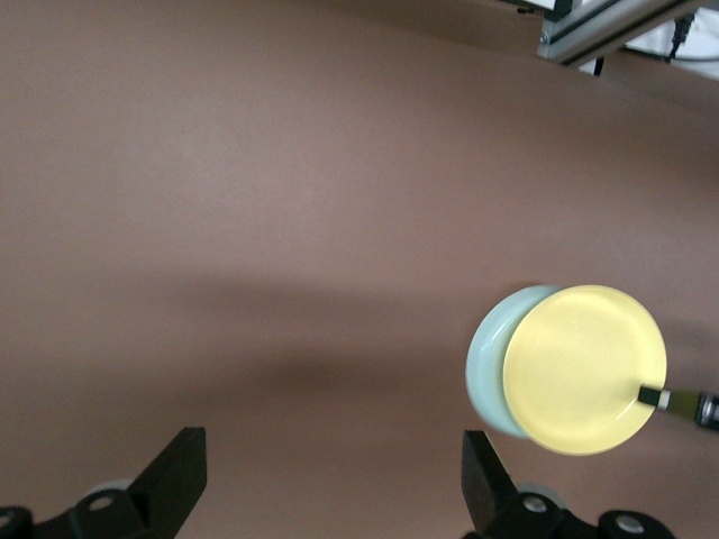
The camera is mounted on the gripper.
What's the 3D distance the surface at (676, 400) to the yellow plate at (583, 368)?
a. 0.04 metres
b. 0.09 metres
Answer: b
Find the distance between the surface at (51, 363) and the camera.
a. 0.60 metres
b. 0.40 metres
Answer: b
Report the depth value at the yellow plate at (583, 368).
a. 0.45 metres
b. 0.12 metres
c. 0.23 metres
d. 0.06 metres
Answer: a
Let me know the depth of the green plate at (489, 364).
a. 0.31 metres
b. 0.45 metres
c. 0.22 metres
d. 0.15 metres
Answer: b
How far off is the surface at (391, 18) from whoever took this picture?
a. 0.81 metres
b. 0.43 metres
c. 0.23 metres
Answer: b
